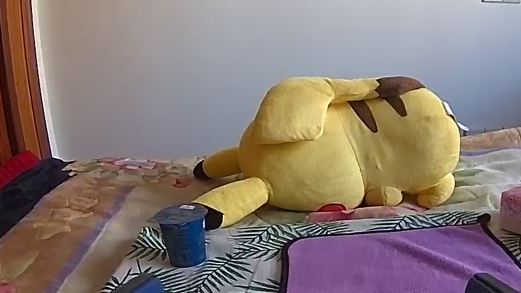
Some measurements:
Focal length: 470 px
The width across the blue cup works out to 5.2cm.
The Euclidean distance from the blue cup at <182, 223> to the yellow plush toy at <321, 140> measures 27.5cm.
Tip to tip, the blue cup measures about 7.7cm.
